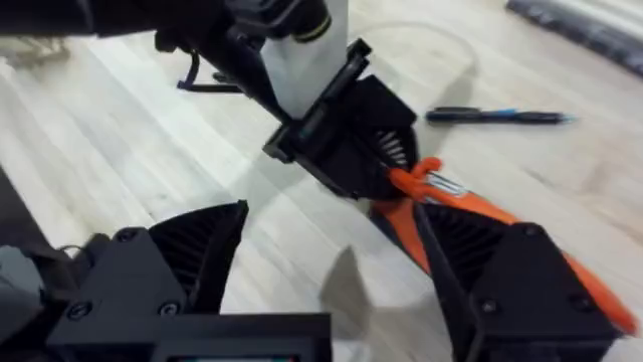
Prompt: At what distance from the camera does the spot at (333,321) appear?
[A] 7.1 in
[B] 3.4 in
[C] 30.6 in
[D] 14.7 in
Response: D

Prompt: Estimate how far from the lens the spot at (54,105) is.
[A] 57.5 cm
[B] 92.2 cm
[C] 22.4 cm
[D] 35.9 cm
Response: A

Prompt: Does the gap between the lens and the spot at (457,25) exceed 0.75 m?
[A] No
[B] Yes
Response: A

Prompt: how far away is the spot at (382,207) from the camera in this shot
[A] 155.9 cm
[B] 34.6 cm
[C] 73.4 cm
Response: B

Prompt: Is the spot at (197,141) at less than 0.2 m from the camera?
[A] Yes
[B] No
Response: B

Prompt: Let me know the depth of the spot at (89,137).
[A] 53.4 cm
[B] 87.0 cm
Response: A

